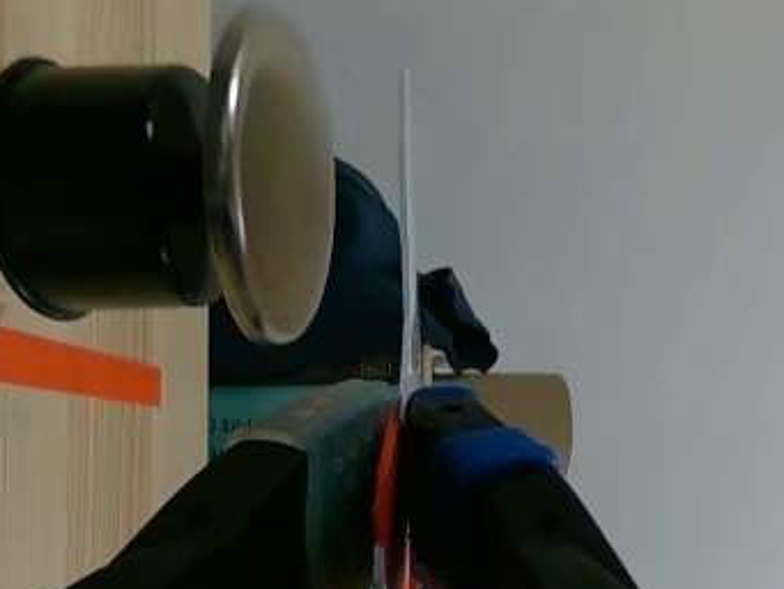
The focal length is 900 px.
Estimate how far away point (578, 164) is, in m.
0.992
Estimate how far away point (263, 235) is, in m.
0.125
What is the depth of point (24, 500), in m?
0.323
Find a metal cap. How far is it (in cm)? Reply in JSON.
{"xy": [265, 153], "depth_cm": 12.4}
